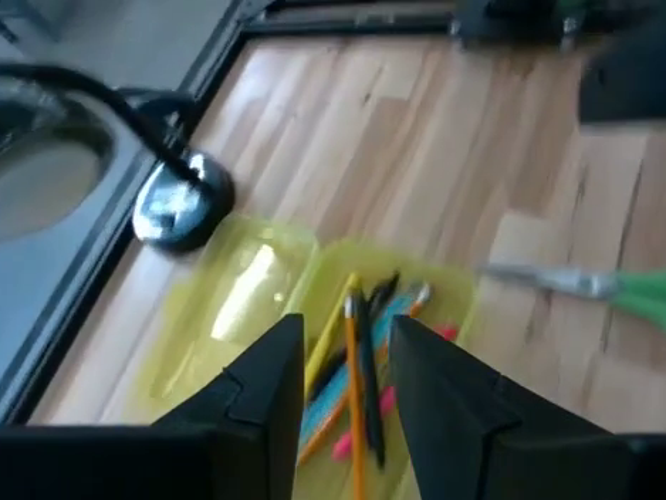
**Question:** Question for the scene: gripper goes 60cm ahead in its facing direction — is the black pen at pixel (362, 317) still beyond it?
**Answer:** no

**Question:** How far does the green-handled scissors sit from the gripper fingertips? Tell me briefly.
**Answer:** The gap is 31cm.

**Question:** Right or left: which way to slide the gripper toward the thin orange pencil at pixel (357, 428)? Tell me briefly.
**Answer:** Looks like right.

**Question:** Please estimate how far the thin orange pencil at pixel (357, 428) lies ahead of the gripper tips along its pointing axis. Tell me briefly.
**Answer:** I'd say 20cm.

**Question:** Determine the left-right offset of the black pen at pixel (362, 317) from the fingertips. Tell me briefly.
**Answer:** Around 3cm right.

